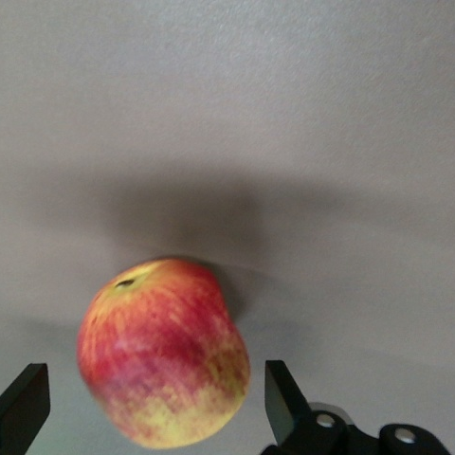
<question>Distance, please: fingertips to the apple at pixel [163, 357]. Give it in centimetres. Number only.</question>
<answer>4.7</answer>
